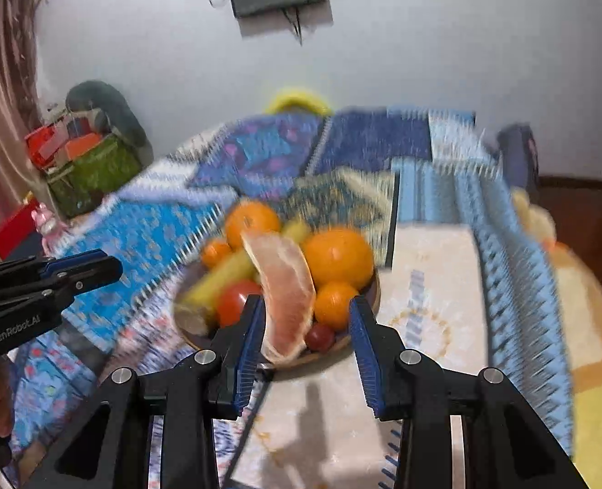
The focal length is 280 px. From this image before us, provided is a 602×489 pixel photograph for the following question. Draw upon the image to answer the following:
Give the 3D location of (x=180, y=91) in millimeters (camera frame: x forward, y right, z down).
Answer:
(1191, -616, -772)

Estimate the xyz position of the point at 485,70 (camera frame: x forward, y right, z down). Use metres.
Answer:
(0.899, 0.843, -0.787)

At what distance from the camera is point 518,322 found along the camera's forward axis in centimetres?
18.3

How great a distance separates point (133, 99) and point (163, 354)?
1573 millimetres

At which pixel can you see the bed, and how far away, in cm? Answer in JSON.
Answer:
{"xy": [432, 262], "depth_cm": 25.7}

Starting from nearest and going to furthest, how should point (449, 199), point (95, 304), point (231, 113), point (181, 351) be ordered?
point (181, 351) → point (95, 304) → point (449, 199) → point (231, 113)

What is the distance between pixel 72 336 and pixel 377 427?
0.331 metres

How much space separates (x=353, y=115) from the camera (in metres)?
0.539

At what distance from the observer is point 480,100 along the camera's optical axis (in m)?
1.005

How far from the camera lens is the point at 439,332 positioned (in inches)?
7.93

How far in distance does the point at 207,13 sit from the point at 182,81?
0.381 metres

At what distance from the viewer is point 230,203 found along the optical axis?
412 mm

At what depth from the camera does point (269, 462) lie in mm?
148

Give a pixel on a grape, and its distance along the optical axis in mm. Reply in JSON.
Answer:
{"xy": [320, 336], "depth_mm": 191}

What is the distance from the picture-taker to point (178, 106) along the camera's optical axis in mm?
1245

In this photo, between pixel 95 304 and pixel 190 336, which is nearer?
pixel 190 336

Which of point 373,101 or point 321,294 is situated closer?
point 321,294

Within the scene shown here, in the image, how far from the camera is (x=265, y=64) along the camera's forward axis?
1079 millimetres

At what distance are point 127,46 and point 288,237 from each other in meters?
1.564
